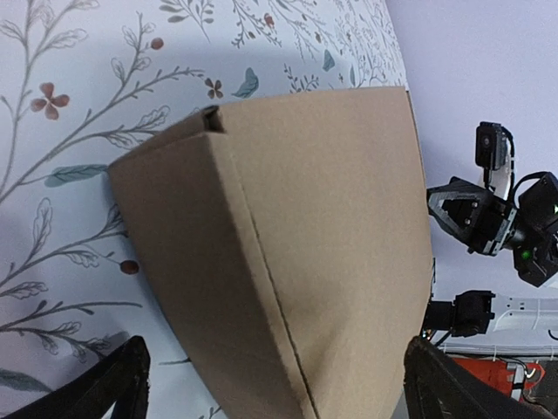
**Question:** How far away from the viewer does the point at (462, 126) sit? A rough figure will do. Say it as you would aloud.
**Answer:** Sixty centimetres

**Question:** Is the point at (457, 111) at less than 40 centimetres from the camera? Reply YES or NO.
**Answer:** NO

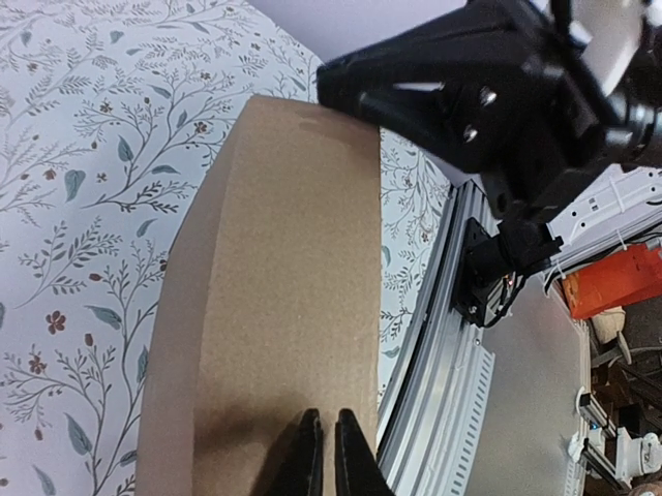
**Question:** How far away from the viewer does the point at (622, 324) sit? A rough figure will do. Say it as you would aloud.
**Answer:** One hundred fifty-eight centimetres

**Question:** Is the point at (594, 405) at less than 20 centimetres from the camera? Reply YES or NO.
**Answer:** NO

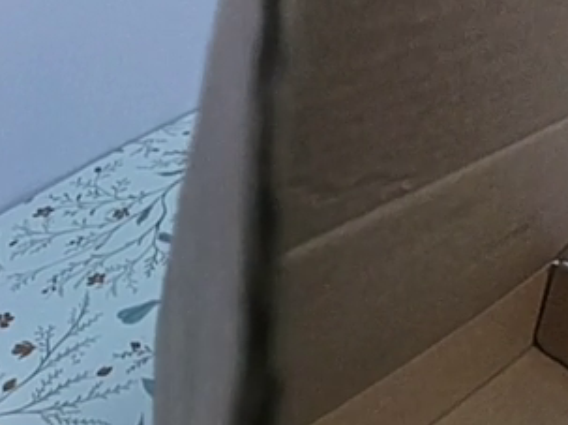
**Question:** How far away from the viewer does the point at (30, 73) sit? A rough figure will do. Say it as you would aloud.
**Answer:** Fifty-three centimetres

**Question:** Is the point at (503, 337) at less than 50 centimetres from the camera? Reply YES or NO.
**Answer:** YES

